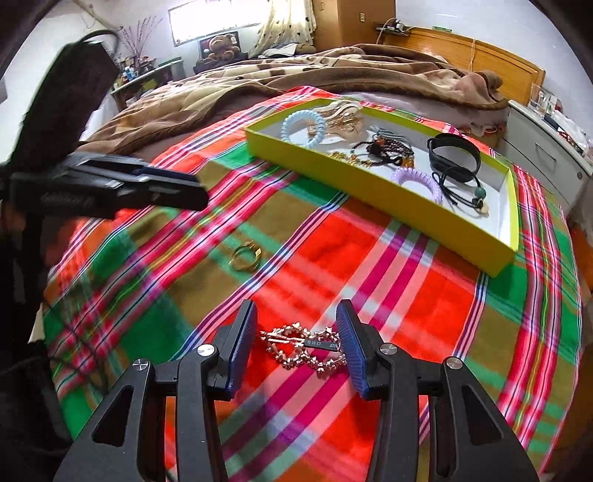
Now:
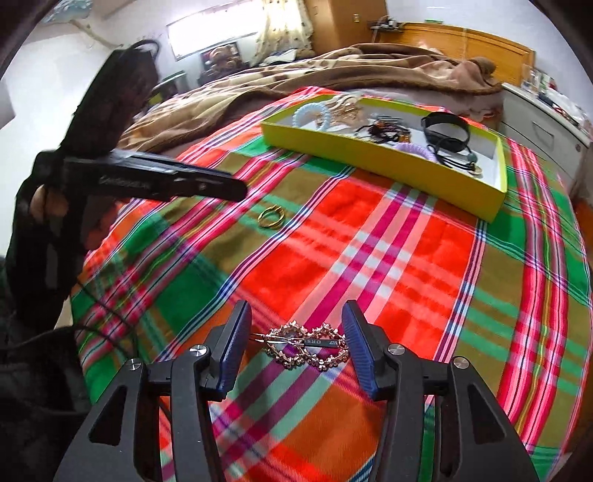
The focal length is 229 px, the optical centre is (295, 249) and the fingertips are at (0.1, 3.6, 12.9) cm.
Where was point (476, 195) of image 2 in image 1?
[483, 248]
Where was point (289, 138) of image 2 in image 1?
[274, 151]
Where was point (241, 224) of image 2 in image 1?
[210, 261]
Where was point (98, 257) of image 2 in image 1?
[67, 273]
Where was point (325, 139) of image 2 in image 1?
[315, 158]
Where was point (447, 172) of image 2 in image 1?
[451, 217]
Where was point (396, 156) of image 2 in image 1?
[395, 189]
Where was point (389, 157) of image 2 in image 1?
[387, 188]
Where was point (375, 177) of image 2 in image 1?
[370, 211]
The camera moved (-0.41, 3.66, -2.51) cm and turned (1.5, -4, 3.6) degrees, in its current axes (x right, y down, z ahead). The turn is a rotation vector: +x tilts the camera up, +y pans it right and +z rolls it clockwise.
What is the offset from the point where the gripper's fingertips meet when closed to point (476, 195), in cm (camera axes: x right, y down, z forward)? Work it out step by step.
In image 1: (483, 248)
Lens distortion: too large to triangulate
Depth: about 13.4 cm
Right of the camera: about 14.2 cm
Down from the camera: about -4.2 cm
Offset = (right, down, depth) - fingertips = (14.2, -4.2, 13.4) - (0.1, 3.6, 12.9) = (14.1, -7.8, 0.5) cm
Between the fingers? no
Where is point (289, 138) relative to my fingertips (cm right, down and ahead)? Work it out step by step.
In image 1: (274, 151)
Lens distortion: too large to triangulate
Depth: about 23.3 cm
Right of the camera: about -0.6 cm
Down from the camera: about -12.2 cm
Offset = (right, down, depth) - fingertips = (-0.6, -12.2, 23.3) - (0.1, 3.6, 12.9) = (-0.7, -15.8, 10.4) cm
Between the fingers? no
